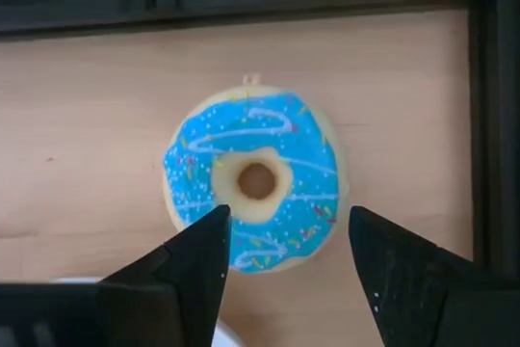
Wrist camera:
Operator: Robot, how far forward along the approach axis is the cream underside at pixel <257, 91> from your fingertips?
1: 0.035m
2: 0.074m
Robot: 1: 0.035m
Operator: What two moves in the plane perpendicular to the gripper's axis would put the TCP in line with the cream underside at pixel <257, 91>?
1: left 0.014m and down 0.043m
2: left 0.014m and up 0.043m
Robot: 2: left 0.014m and up 0.043m
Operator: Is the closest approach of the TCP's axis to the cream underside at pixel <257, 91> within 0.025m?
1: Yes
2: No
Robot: 2: No
